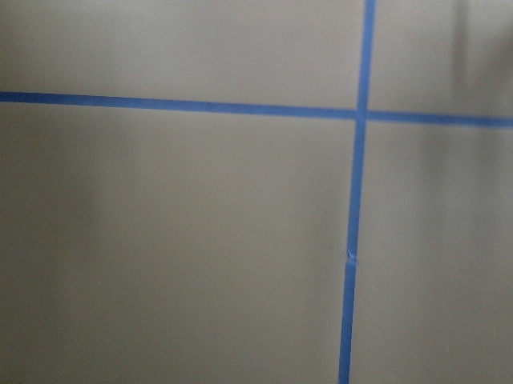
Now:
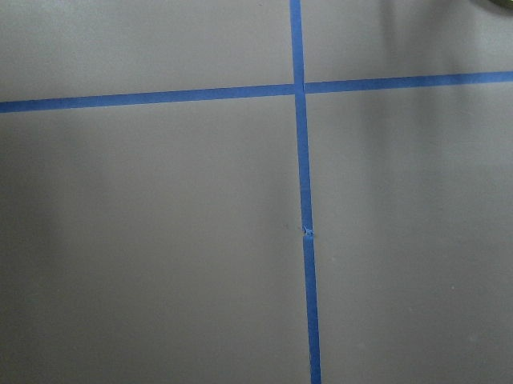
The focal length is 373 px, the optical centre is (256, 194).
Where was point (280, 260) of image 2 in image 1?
[321, 282]
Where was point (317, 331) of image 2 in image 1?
[348, 358]
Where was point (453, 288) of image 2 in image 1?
[492, 334]
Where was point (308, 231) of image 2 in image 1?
[351, 257]
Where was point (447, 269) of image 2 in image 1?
[489, 314]
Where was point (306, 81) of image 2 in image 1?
[369, 108]
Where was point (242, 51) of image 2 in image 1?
[309, 72]
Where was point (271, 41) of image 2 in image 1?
[339, 65]
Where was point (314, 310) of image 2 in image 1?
[348, 336]
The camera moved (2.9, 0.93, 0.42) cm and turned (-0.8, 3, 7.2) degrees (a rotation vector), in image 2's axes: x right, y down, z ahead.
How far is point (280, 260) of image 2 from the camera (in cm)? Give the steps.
Match in image 1: (321, 282)
Lens distortion: small
Corrected for the turn = (321, 282) rotated by (0.8, -3, -7.2) degrees = (311, 268)
Disparity in x = 311 − 280 = 31 px
Pixels from centre = 311 − 256 = 55 px
Depth = (focal length × move right − pixels from centre × move ahead) / disparity = (373 × 2.9 − 55 × 0.42) / 31 = (1081.7 − 23.1) / 31 = 1058.6 / 31 = 34.1 cm
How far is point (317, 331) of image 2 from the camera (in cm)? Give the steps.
Match in image 1: (348, 358)
Lens distortion: small
Corrected for the turn = (348, 358) rotated by (0.8, -3, -7.2) degrees = (346, 338)
Disparity in x = 346 − 317 = 29 px
Pixels from centre = 346 − 256 = 90 px
Depth = (focal length × move right − pixels from centre × move ahead) / disparity = (373 × 2.9 − 90 × 0.42) / 29 = (1081.7 − 37.8) / 29 = 1043.9 / 29 = 36.0 cm
